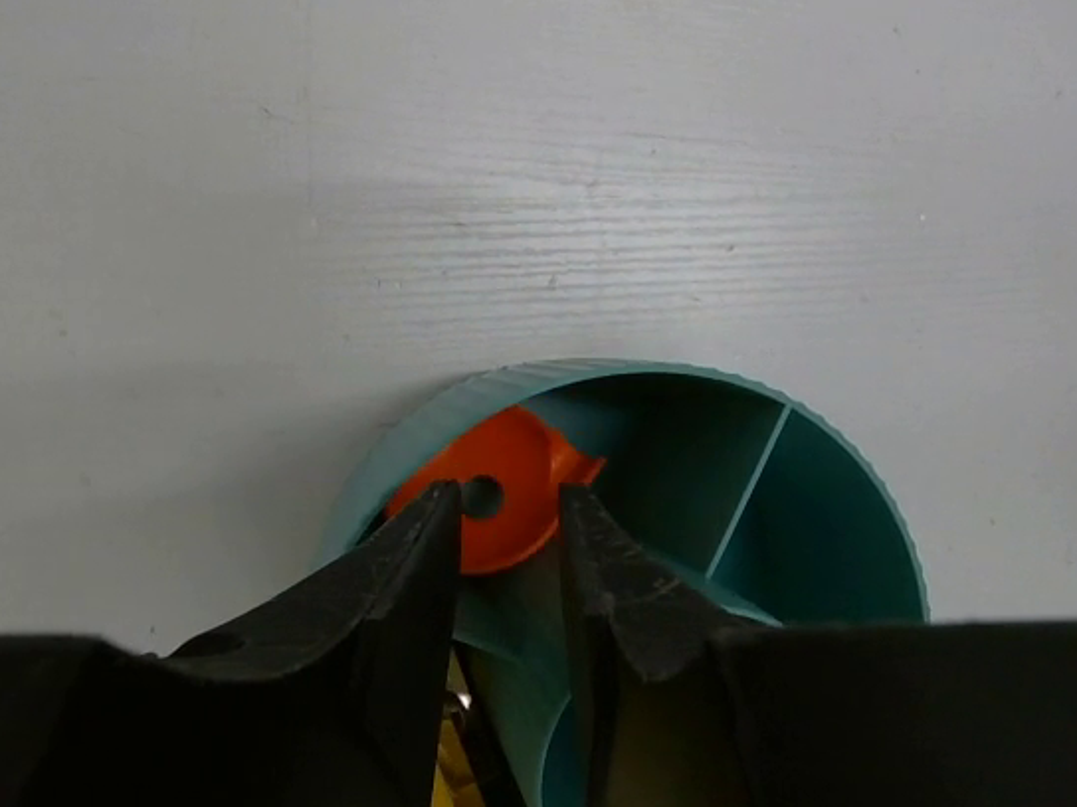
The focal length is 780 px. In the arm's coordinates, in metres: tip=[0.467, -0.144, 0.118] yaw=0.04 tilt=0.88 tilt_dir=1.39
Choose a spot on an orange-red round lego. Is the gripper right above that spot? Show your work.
Orange-red round lego: at (509, 461)
Where the gripper would land: (466, 474)
Offset right in the image: about 0.011 m
Offset up in the image: about 0.003 m
Image right, in the arm's axes = (cos(yaw), sin(yaw)) = (cos(0.04), sin(0.04)) = (0.999, 0.040)
Image up, in the arm's axes = (-sin(yaw), cos(yaw)) = (-0.040, 0.999)
Move = offset right * image right + offset up * image up = 0.011 * (0.999, 0.040) + 0.003 * (-0.040, 0.999) = (0.011, 0.003) m
Target = tip + move = (0.467, -0.144) + (0.011, 0.003) = (0.478, -0.141) m
Length of the move = sqrt(0.011^2 + 0.003^2) = 0.011 m
Lined up (within 0.02 m)? 0.011 < 0.02, so yes
